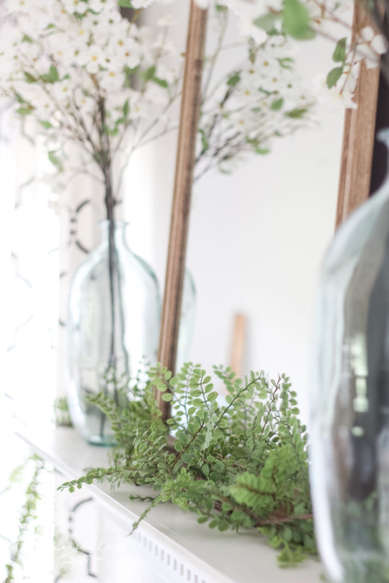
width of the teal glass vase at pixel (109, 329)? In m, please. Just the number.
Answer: 0.19
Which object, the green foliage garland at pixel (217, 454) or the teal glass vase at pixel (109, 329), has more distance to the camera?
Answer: teal glass vase
